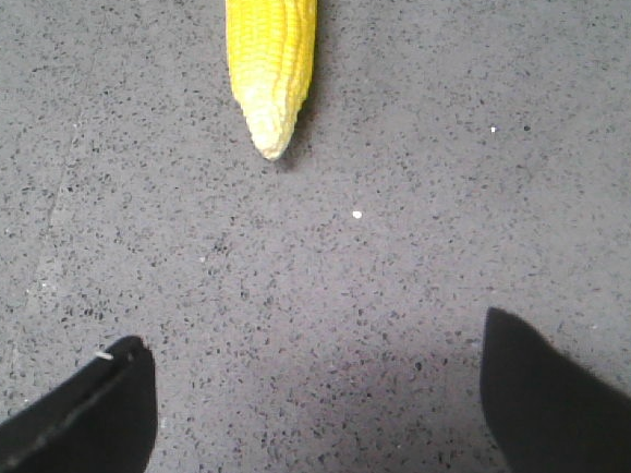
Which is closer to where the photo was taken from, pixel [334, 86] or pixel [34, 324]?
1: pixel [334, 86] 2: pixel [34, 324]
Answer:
2
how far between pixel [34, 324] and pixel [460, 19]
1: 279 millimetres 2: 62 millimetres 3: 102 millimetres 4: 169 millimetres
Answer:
1
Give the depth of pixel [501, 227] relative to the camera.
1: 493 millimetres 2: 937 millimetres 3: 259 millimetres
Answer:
3
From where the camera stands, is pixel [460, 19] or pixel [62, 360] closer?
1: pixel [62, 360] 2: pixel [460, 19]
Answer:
1
